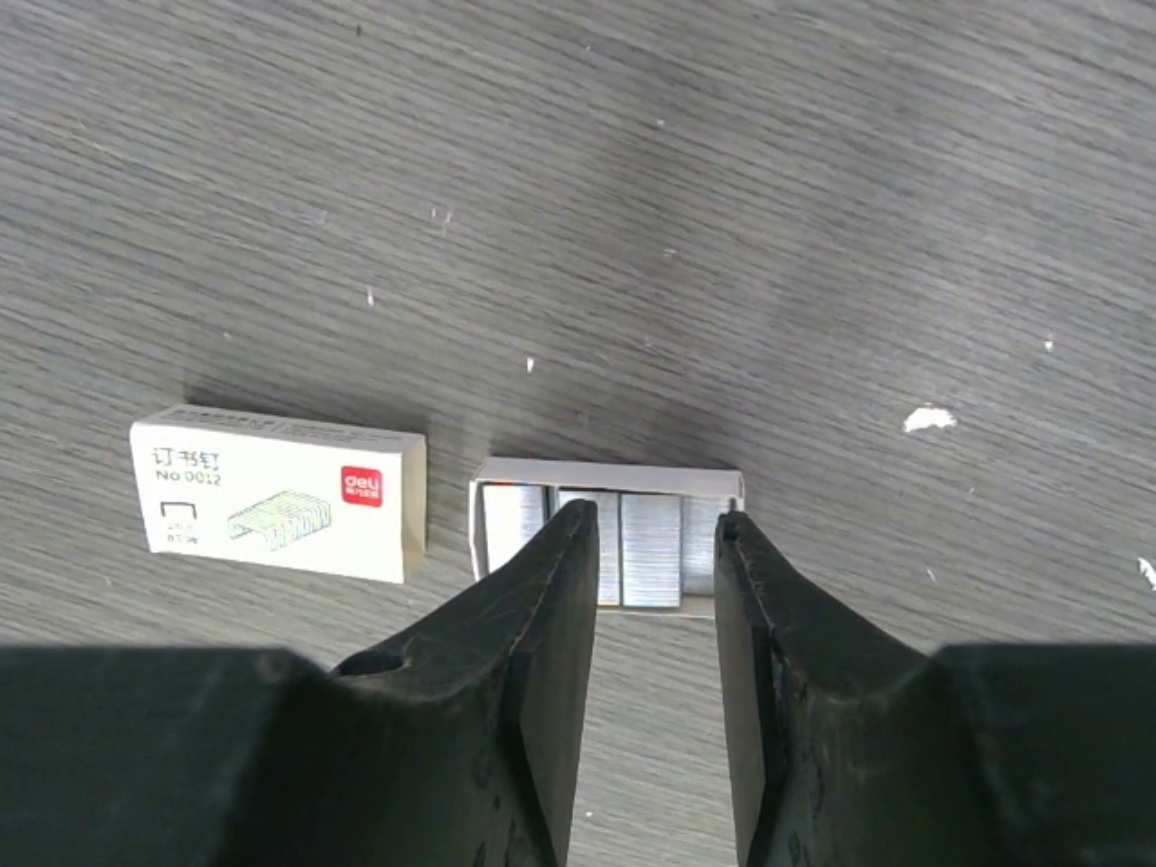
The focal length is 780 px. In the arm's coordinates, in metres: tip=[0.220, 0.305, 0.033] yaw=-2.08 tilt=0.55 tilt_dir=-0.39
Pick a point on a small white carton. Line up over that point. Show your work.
Small white carton: pixel (273, 492)
Where the gripper would land: (656, 510)
Gap right in the picture ≈ -0.078 m
Gap up in the picture ≈ 0.001 m
Picture right, in the arm's axes = (cos(yaw), sin(yaw)) = (cos(-2.08), sin(-2.08)) = (-0.487, -0.873)
Picture up, in the arm's axes = (-sin(yaw), cos(yaw)) = (0.873, -0.487)
Move = gap right × picture right + gap up × picture up = -0.078 × (-0.487, -0.873) + 0.001 × (0.873, -0.487) = (0.039, 0.068) m
New position = tip + move = (0.220, 0.305) + (0.039, 0.068) = (0.259, 0.373) m
Distance to move = √(0.039² + 0.068²) = 0.078 m
Lined up before the move (within 0.02 m)? 0.078 ≥ 0.02, so no
